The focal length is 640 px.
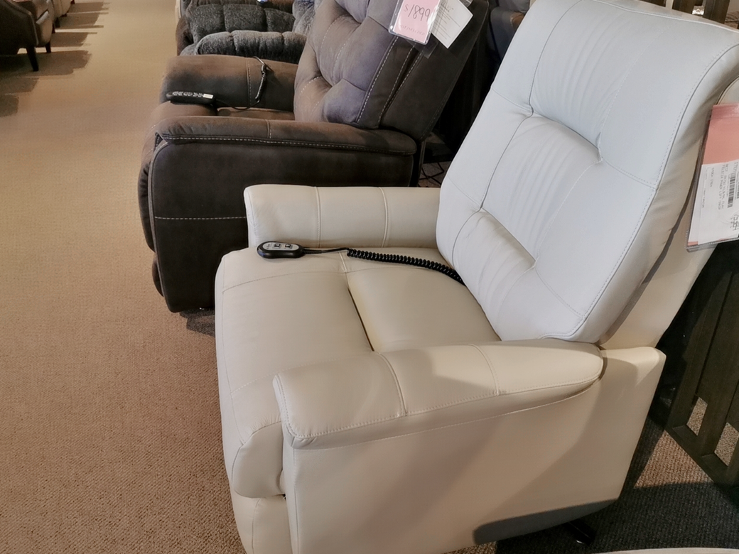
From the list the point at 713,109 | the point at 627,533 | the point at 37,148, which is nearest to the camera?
the point at 713,109

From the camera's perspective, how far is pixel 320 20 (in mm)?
2156

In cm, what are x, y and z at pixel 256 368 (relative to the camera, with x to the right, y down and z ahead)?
(-19, 16, 110)

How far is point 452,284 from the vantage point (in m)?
1.41

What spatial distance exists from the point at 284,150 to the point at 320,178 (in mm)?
123

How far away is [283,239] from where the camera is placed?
4.88 ft

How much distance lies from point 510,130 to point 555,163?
201 mm

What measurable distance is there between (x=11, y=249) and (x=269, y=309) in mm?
1518

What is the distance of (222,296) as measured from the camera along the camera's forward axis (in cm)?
135

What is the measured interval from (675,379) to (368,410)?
0.94 m

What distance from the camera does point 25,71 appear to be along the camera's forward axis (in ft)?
14.1

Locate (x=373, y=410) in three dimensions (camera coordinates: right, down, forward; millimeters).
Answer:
(6, 182, 880)

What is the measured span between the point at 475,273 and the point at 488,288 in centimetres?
6

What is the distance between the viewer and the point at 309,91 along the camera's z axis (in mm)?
2045

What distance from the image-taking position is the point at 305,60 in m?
2.22

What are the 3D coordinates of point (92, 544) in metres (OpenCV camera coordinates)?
(-0.55, 0.54, 1.30)

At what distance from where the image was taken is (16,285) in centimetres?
211

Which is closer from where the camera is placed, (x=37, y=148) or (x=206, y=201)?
(x=206, y=201)

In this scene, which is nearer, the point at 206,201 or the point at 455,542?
the point at 455,542

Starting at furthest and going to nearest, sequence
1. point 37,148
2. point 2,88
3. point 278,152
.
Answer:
point 2,88 → point 37,148 → point 278,152

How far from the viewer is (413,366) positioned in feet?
3.08

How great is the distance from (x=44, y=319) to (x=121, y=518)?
84cm

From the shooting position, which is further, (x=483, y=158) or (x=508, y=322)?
(x=483, y=158)
